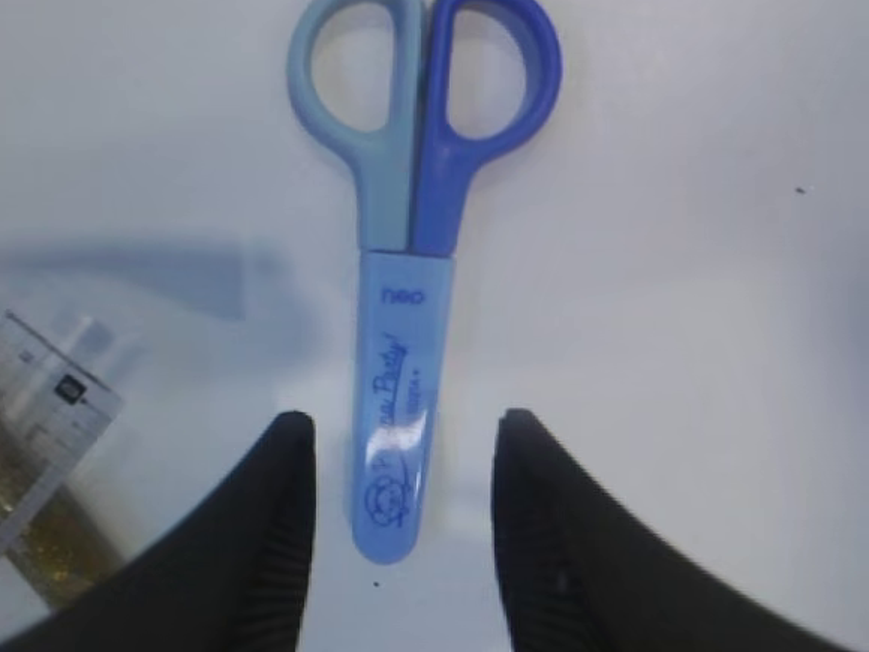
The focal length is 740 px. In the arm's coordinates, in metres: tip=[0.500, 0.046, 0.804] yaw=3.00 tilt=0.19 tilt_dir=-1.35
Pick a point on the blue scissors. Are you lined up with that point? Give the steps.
Blue scissors: pixel (414, 216)
Spot straight below the gripper: (415, 404)
Offset right in the image ≈ -0.001 m
Offset up in the image ≈ 0.039 m
Image right, in the arm's axes = (cos(yaw), sin(yaw)) = (cos(3.00), sin(3.00)) = (-0.990, 0.141)
Image up, in the arm's axes = (-sin(yaw), cos(yaw)) = (-0.141, -0.990)
Move = offset right * image right + offset up * image up = -0.001 * (-0.990, 0.141) + 0.039 * (-0.141, -0.990) = (-0.005, -0.039) m
New position = tip + move = (0.500, 0.046) + (-0.005, -0.039) = (0.495, 0.007) m
Length of the move = sqrt((-0.005)^2 + (-0.039)^2) = 0.039 m
Lined up (within 0.02 m)? 0.039 >= 0.02, so no
